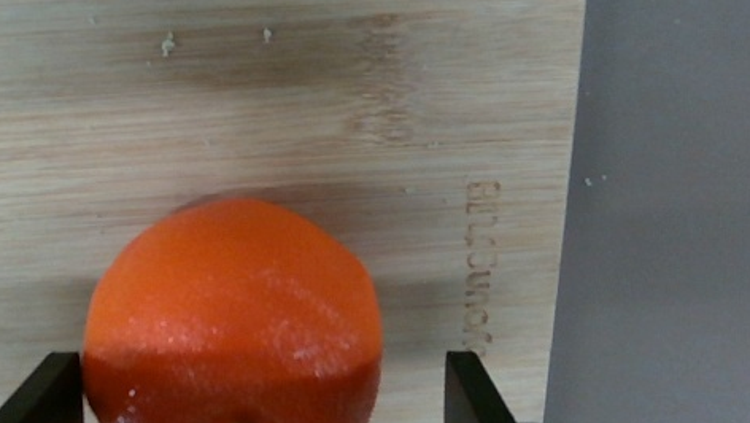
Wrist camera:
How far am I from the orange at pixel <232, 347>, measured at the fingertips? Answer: 38 mm
